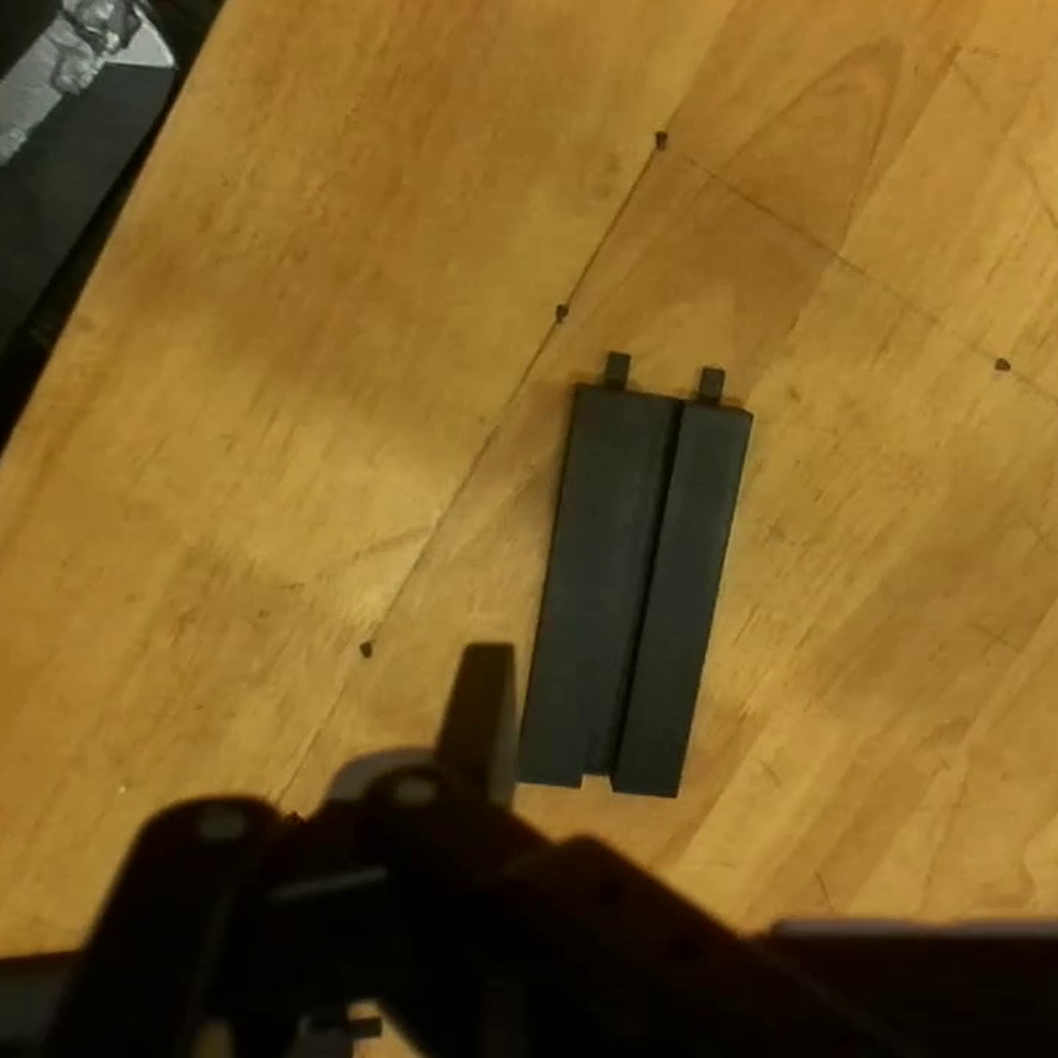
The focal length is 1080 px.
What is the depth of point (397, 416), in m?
0.388
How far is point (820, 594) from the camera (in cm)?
42.2
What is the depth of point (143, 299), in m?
0.370
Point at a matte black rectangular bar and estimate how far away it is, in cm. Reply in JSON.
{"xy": [622, 428], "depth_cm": 39.3}
